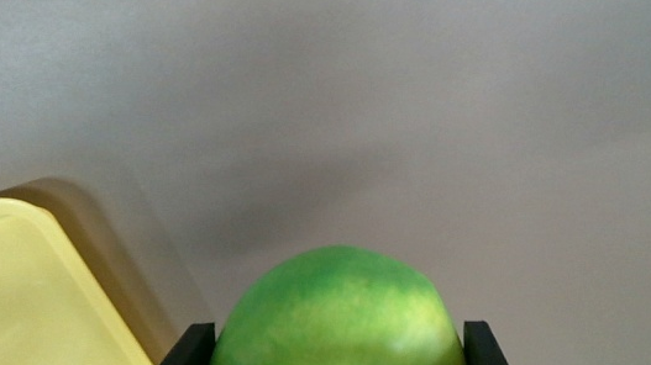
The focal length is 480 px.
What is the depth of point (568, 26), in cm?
33.6
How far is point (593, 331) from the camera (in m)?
0.450
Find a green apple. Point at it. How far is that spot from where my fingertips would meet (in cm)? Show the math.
Where the fingertips would meet: pixel (339, 336), depth ~ 16.4 cm
Green apple: pixel (339, 356), depth ~ 12.7 cm
Ahead = object depth - fingertip depth = 12.7 - 16.4 = -3.7 cm
Right of the fingertips ~ 0.2 cm
Down from the fingertips ~ -0.8 cm
Total distance = sqrt(ahead**2 + right**2 + down**2) = sqrt((-3.7)**2 + 0.2**2 + (-0.8)**2) = 3.8 cm
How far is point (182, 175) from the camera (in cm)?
37.8
